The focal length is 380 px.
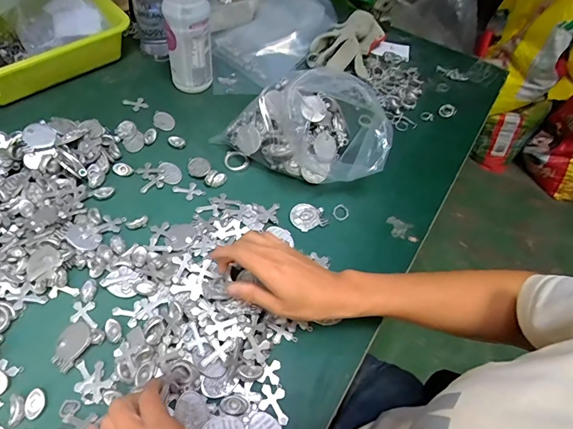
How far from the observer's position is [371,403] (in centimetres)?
48.4

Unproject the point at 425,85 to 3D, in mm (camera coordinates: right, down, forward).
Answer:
(249, -235, 705)

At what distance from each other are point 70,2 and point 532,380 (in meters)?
0.778

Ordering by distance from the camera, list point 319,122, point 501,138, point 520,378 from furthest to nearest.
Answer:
point 501,138 > point 319,122 > point 520,378

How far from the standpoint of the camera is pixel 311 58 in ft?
2.327

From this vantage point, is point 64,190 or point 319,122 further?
point 319,122

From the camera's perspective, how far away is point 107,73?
623 mm

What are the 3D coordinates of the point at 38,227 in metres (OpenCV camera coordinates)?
(-0.286, 0.016, 0.413)

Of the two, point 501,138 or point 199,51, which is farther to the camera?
point 501,138

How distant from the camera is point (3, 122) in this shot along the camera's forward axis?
0.540 m

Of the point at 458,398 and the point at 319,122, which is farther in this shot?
the point at 319,122

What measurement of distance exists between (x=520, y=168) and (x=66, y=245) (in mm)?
1778

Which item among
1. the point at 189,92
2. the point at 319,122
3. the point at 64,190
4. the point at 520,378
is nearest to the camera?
the point at 520,378

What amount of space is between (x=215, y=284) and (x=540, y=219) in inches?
58.61

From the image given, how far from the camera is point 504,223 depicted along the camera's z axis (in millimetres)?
1464

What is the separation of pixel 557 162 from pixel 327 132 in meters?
1.417

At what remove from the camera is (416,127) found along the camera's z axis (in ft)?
2.110

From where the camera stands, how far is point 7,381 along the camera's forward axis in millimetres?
348

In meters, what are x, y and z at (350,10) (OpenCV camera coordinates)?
(0.259, -0.848, 1.584)

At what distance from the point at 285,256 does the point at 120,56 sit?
50.2 cm

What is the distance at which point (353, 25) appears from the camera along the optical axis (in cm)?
71.2

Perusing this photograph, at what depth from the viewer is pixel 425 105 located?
67.8 centimetres

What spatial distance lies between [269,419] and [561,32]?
1.503 metres
